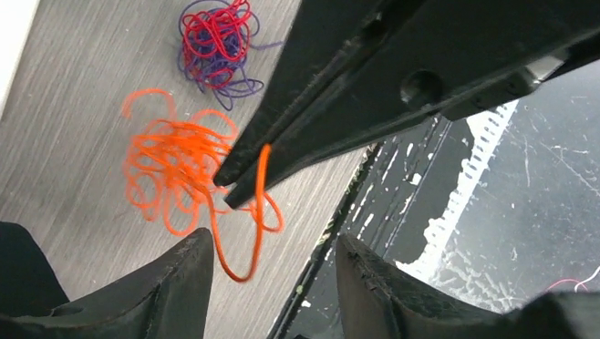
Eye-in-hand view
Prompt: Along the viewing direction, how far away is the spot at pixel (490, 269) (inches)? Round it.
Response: 19 inches

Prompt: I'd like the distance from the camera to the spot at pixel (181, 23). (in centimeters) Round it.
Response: 35 centimeters

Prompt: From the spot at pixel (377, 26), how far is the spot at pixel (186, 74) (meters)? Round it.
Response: 0.29 meters

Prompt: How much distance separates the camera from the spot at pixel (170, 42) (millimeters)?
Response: 347 millimeters

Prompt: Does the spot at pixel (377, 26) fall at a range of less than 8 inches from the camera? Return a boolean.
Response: True

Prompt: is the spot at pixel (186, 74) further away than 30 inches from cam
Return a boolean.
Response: False

